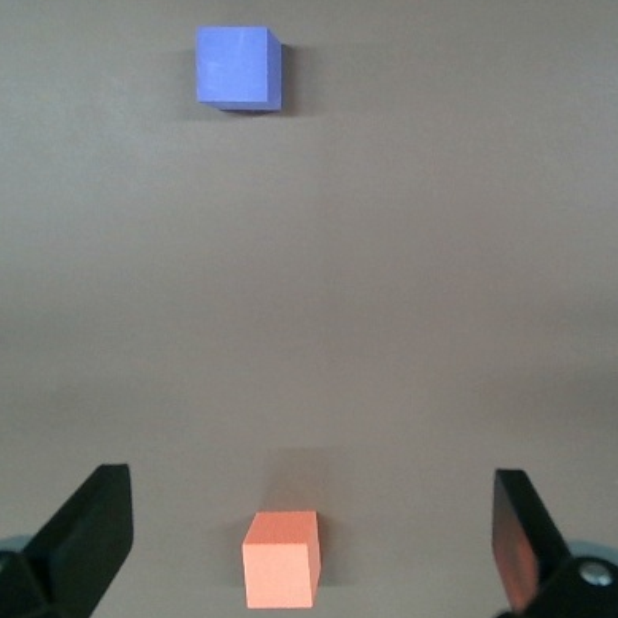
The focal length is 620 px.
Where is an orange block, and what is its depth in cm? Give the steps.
Pixel: (281, 560)
Edges: (243, 560), (320, 560)
Size in the image = 320 - 243 = 77 px
Physical size ≈ 7.1 cm
Distance = focal length · physical size / size in the image = 620 · 7.1 / 77 = 57.2 cm
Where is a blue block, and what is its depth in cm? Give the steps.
Pixel: (239, 59)
Edges: (239, 27), (239, 110)
Size in the image = 110 - 27 = 83 px
Physical size ≈ 6.5 cm
Distance = focal length · physical size / size in the image = 620 · 6.5 / 83 = 48.6 cm
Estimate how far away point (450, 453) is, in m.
0.589
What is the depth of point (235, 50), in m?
0.496
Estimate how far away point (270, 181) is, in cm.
56.7
